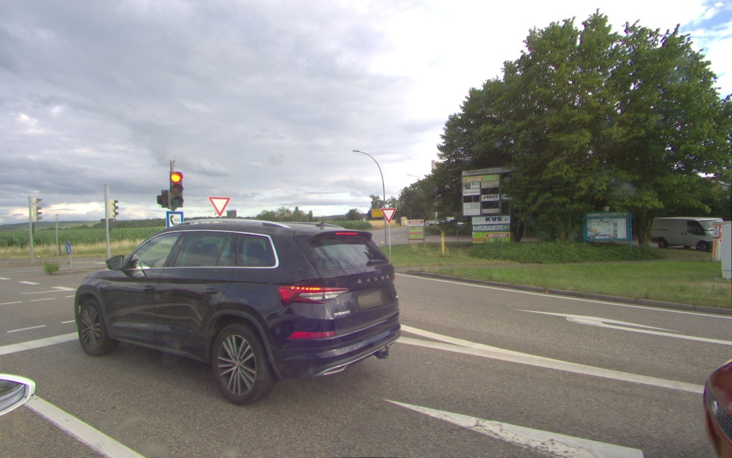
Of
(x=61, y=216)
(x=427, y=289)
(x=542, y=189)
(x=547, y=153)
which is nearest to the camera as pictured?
(x=427, y=289)

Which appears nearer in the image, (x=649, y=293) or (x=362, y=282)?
(x=362, y=282)

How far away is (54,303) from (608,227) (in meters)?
22.8

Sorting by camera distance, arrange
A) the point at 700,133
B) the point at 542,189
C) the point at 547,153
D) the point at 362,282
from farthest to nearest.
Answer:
the point at 542,189 → the point at 547,153 → the point at 700,133 → the point at 362,282

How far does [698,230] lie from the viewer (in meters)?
23.5

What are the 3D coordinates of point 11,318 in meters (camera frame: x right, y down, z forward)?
(-6.64, 1.48, 7.00)

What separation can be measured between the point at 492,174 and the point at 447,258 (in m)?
13.3

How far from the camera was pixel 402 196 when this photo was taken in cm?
5597

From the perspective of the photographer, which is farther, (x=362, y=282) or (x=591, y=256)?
(x=591, y=256)

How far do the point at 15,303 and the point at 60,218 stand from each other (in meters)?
25.5

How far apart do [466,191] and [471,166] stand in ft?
5.87

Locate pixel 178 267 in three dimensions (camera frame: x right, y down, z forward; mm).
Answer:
(-2030, 329, 4045)

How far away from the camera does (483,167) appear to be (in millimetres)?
25475

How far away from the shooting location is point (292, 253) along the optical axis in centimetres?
333

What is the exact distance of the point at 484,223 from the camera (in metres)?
25.5

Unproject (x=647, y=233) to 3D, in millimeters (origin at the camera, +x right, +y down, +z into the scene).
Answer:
(16039, -152, 21356)

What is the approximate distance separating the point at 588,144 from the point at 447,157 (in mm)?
9781

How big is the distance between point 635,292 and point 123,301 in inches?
409

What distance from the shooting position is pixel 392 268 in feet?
12.9

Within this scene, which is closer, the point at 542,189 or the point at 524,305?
the point at 524,305

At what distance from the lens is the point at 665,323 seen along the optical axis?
6660 millimetres

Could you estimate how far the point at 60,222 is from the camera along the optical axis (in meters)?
28.6

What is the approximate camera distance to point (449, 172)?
27836 mm
